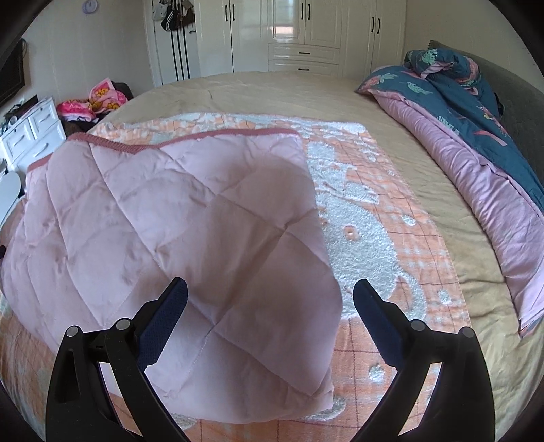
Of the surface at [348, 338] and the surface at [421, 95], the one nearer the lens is the surface at [348, 338].
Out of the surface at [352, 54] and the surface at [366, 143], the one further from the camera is the surface at [352, 54].
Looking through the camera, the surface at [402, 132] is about 21.3 inches away.
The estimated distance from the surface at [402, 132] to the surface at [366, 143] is 10.2 inches.
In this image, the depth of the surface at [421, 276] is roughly 8.2 inches.
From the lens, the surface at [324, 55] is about 66.7 inches away.
